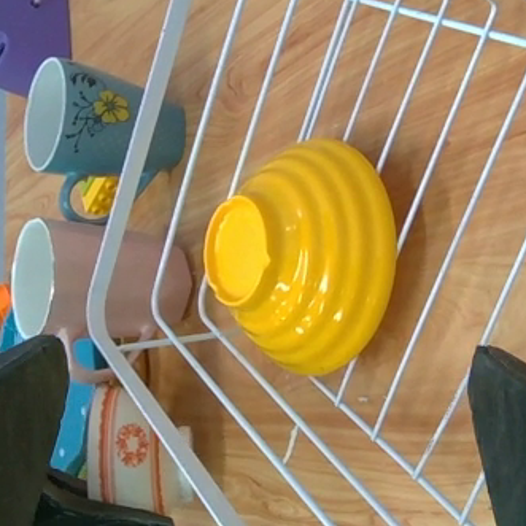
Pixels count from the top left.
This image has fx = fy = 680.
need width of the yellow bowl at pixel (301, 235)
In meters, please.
0.10 m.

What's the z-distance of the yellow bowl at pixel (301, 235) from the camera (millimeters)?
322 mm.

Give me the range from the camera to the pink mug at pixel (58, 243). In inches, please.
17 in.

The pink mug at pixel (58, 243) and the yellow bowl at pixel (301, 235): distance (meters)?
0.19 m.

